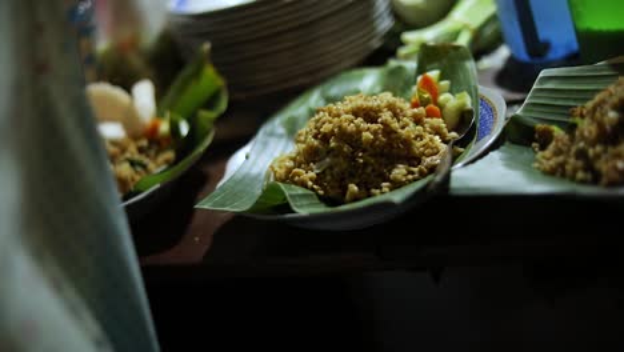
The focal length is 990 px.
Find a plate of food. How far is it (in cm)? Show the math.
Position in the image: (362, 146)
Edges: (199, 207), (492, 92)
Size in the image = √((492 − 199)² + (207 − 92)²) = 315 px
Real size ≈ 24.9 cm
Depth = focal length × real size / size in the image = 990 × 24.9 / 315 = 78.3 cm
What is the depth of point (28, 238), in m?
0.59
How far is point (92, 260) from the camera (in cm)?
63.2
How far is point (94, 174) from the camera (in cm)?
62.7
